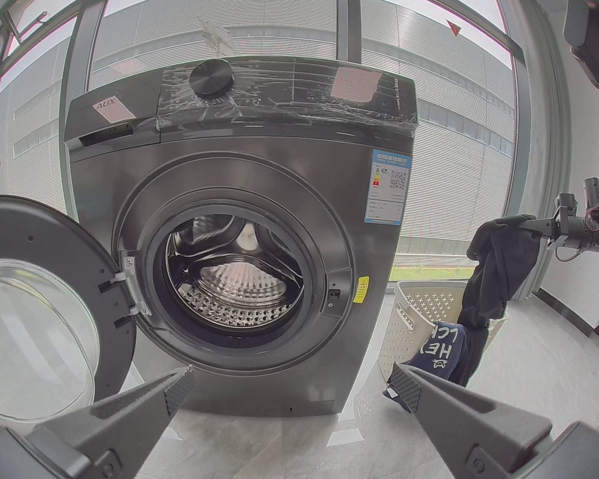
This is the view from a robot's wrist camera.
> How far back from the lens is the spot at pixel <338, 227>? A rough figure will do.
~0.32 m
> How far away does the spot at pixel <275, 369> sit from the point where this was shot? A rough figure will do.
~0.40 m
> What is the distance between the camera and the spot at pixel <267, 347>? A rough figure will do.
~0.38 m
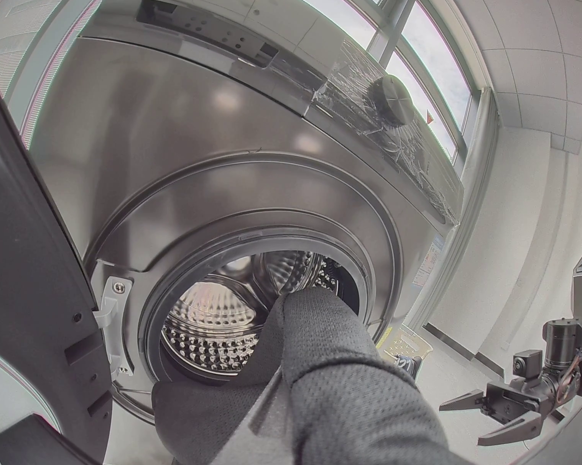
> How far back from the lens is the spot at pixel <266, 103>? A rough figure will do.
~0.14 m
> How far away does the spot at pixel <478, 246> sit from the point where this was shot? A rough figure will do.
~1.58 m
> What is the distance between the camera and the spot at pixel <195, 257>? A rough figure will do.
~0.16 m
